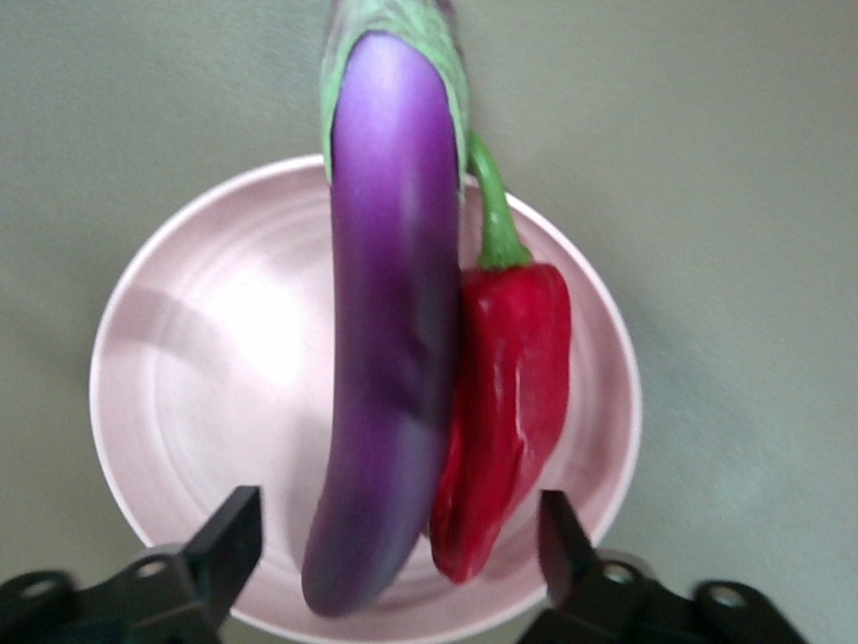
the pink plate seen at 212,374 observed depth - 8 inches.
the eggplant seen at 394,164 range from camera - 5 inches.
